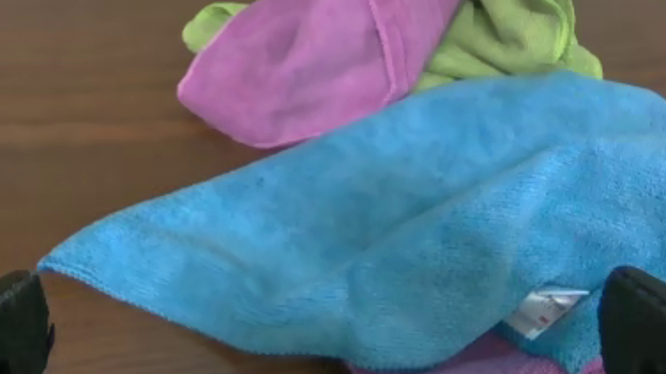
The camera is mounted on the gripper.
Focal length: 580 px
Along where the gripper points, the separation between its tips and the purple cloth at x=317, y=57 is 22.4 centimetres.
Measured against the claw, the lime-green cloth at x=509, y=36 lies right.
Along the gripper's pointing direction, the blue cloth at x=361, y=249 lies ahead of the fingertips by 13.4 centimetres.
In the left-right direction, the blue cloth at x=361, y=249 is displaced from the claw by 2.0 centimetres to the right.
Only counting the approach direction, the lime-green cloth at x=509, y=36 is forward of the fingertip plane by 25.5 centimetres.
